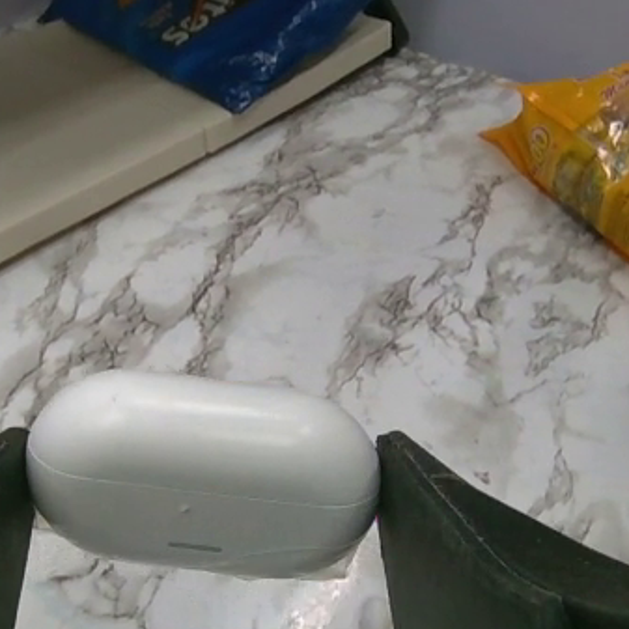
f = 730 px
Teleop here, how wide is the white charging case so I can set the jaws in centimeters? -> 3.4 cm
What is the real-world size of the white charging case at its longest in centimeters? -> 6.3 cm
